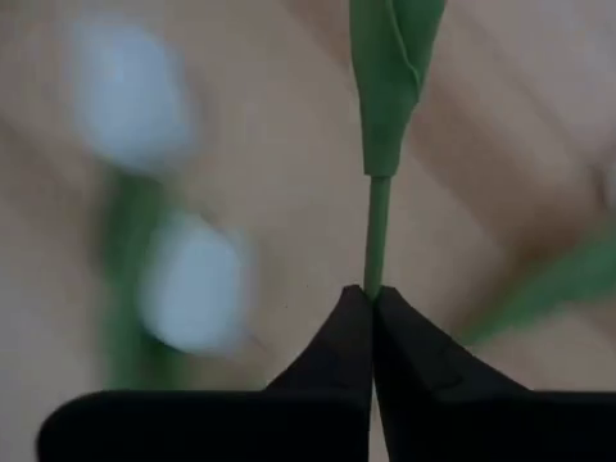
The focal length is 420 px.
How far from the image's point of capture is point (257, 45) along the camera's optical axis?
0.560ft

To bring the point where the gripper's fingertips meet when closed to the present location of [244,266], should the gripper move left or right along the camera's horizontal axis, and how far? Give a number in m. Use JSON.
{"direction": "left", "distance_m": 0.043}

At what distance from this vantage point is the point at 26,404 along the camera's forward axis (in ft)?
0.576

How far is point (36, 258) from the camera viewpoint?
0.175m

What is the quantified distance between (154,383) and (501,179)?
0.164m

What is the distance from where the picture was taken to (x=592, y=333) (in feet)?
0.542

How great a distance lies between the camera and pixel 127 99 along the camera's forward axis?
0.567ft

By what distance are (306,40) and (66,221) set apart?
122mm

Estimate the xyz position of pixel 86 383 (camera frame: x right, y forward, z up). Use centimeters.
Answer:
(-9.0, 17.5, -6.2)

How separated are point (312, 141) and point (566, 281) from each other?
0.386ft

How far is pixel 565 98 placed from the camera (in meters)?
0.165

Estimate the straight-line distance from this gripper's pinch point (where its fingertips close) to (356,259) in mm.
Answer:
62

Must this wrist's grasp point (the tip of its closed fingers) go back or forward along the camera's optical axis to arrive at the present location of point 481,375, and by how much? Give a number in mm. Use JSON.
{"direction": "back", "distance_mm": 48}

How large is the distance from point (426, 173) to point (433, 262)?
36 millimetres

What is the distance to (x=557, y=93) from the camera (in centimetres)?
16.5

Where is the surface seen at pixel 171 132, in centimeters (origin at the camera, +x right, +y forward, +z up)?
(-5.5, 17.2, 4.0)

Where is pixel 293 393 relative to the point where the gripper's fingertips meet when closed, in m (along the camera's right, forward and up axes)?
(-0.018, -0.072, 0.005)

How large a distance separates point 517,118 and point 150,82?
15.1cm

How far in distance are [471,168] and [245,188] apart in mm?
93

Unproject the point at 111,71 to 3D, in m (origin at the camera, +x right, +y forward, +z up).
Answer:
(-0.080, 0.173, 0.065)

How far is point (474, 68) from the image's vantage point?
0.167 meters

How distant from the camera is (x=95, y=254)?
173mm
